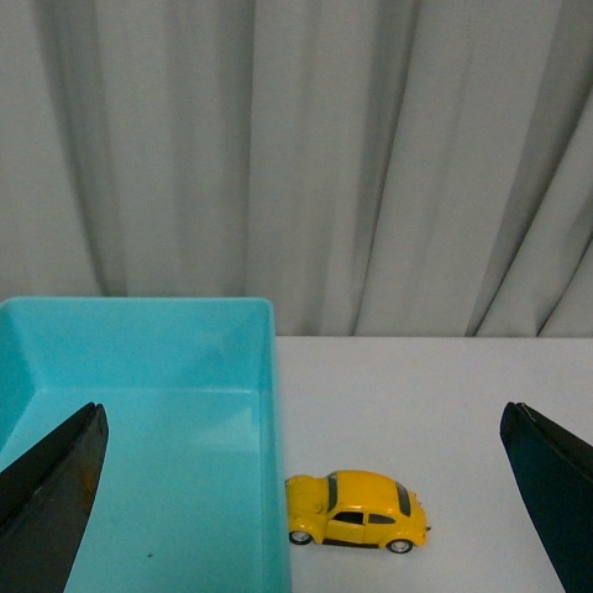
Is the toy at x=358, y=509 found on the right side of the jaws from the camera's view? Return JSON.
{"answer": true}
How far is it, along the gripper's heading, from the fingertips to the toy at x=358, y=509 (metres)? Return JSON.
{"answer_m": 0.14}
